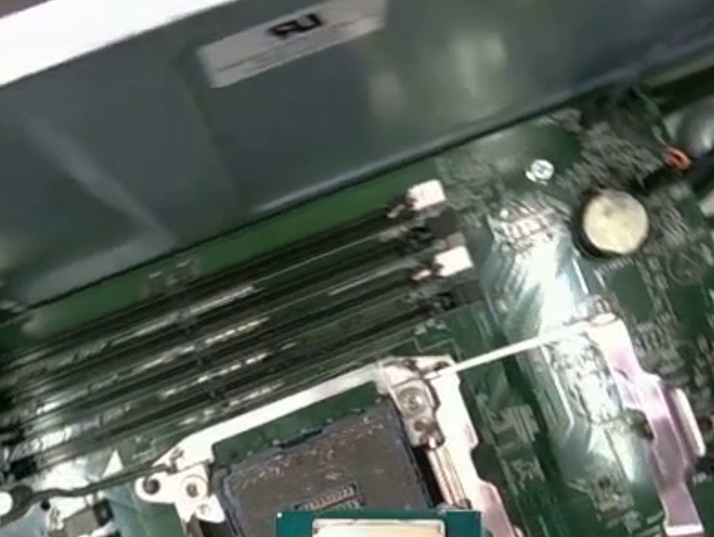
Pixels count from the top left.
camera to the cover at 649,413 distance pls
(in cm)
22.3

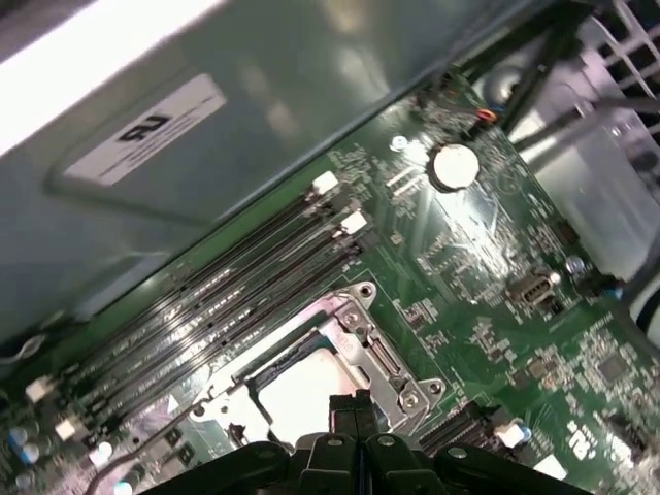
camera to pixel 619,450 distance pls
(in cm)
19.4

